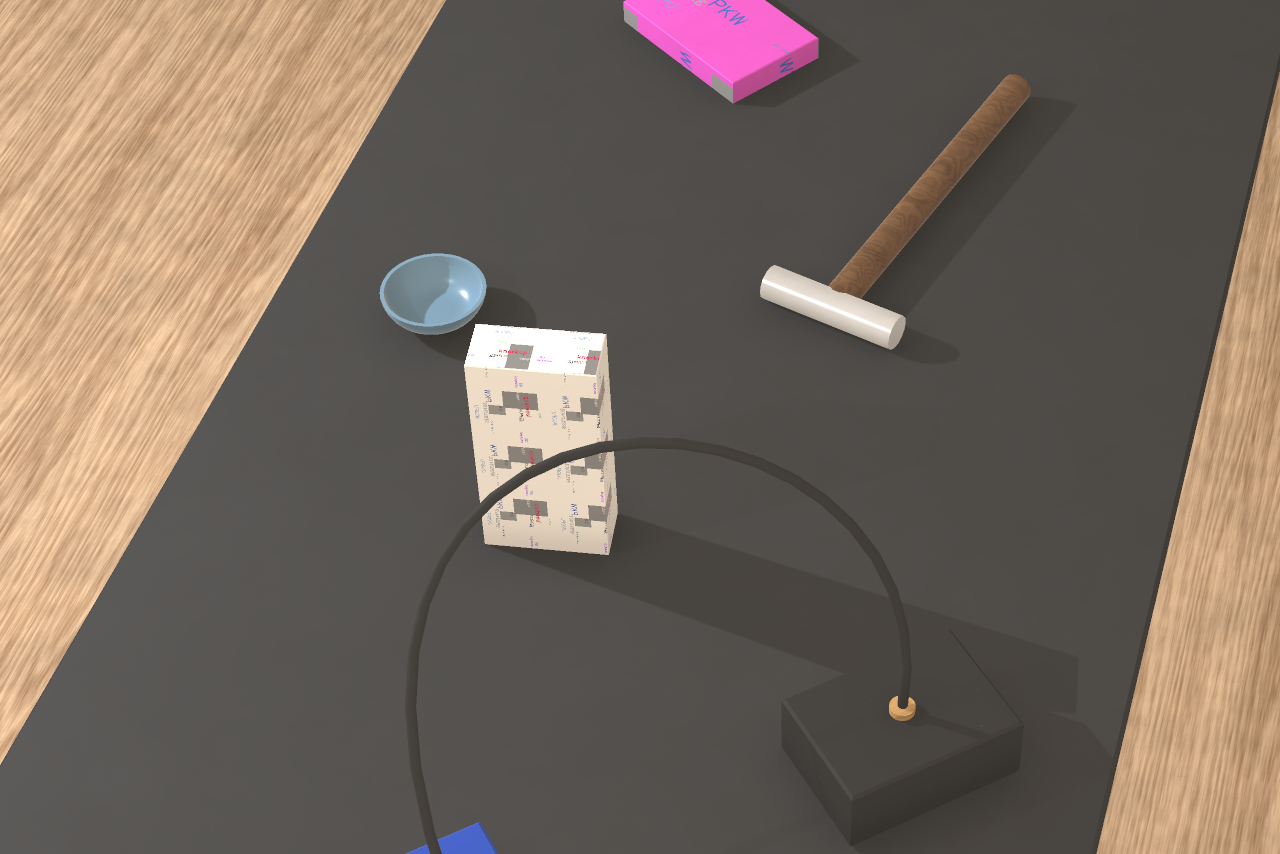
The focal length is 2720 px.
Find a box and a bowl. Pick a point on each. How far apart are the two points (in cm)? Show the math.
Box: pixel (725, 40), depth ≈ 225.2 cm
Bowl: pixel (433, 293), depth ≈ 207.8 cm
Difference across the image ≈ 31.6 cm
Depth difference = 225.2 − 207.8 = 17.4 cm
Total distance = √(difference across the image² + depth difference²) = √(31.6² + 17.4²) = 36.1 cm
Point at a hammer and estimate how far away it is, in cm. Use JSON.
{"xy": [895, 232], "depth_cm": 207.7}
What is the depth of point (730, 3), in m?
2.287
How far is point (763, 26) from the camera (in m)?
2.263
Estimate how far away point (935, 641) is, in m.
1.760
